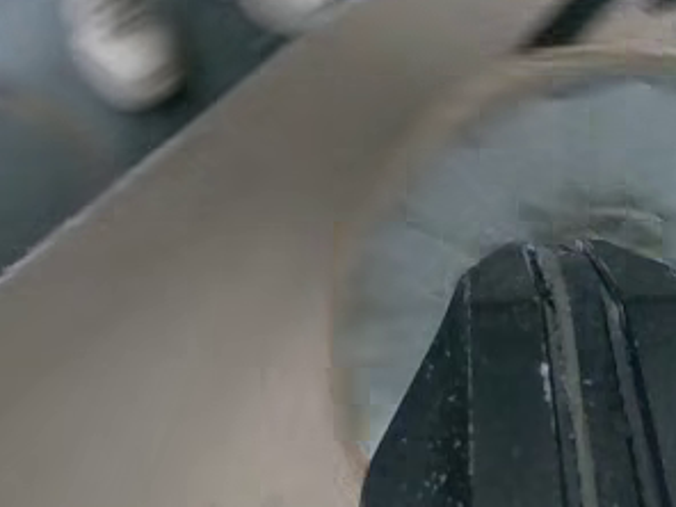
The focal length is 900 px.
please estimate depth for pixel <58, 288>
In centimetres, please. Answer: About 23.2 centimetres
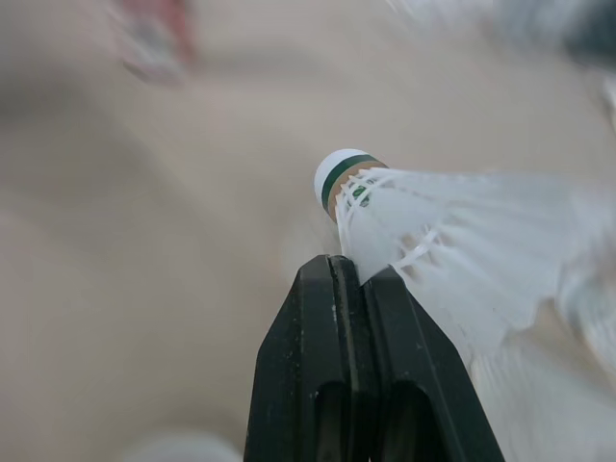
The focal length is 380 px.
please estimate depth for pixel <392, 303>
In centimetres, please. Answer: About 6.8 centimetres
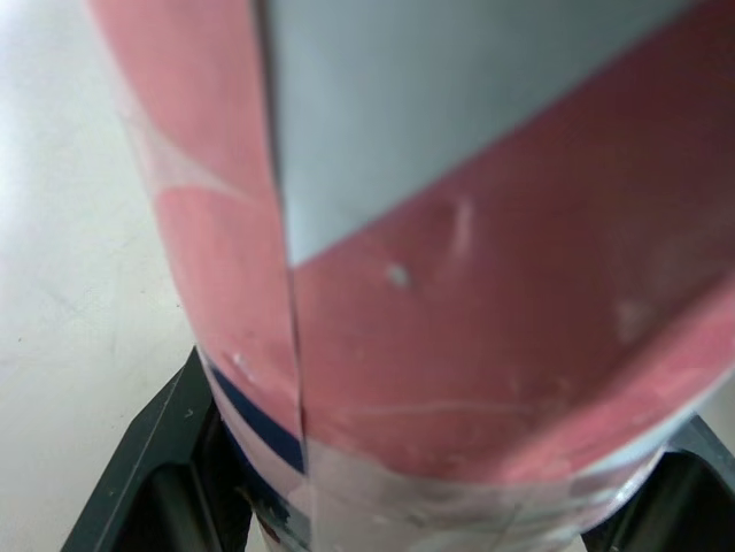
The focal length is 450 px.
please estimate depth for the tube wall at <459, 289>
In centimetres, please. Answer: About 5.4 centimetres
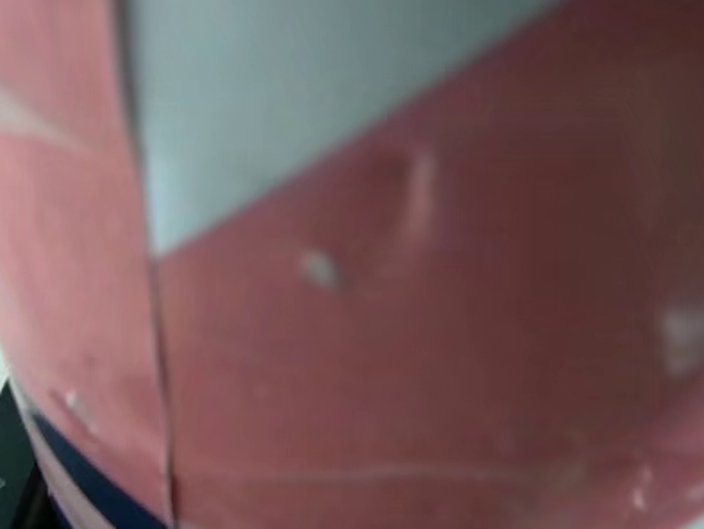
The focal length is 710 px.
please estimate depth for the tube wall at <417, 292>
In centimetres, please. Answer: About 4.6 centimetres
